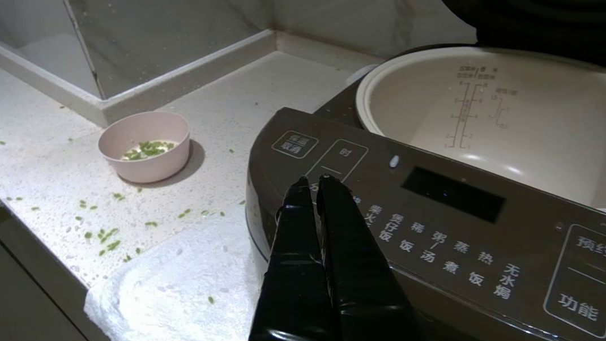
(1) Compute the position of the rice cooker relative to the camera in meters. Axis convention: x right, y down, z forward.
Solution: (0.061, 0.008, 0.152)
